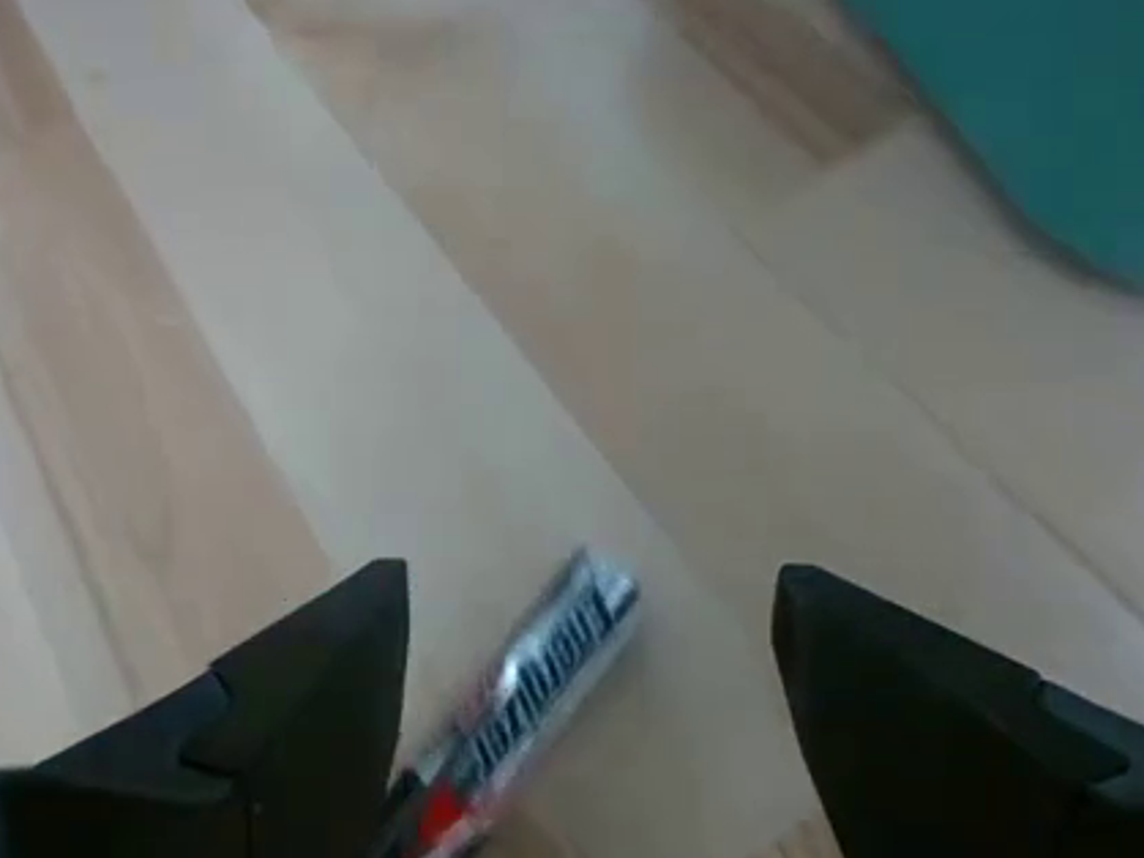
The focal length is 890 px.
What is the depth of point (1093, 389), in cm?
11.8
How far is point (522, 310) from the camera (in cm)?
13.4
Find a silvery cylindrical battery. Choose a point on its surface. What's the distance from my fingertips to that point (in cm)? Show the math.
Where the fingertips would meet: at (595, 601), depth ≈ 11.0 cm
Silvery cylindrical battery: at (511, 720), depth ≈ 10.5 cm
Ahead = object depth - fingertip depth = 10.5 - 11.0 = -0.5 cm
Right of the fingertips ≈ -1.0 cm
Down from the fingertips ≈ 1.3 cm
Straight-line distance = √(ahead² + right² + down²) = √((-0.5)² + (-1.0)² + 1.3²) = 1.7 cm
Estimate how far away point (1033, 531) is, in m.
0.11
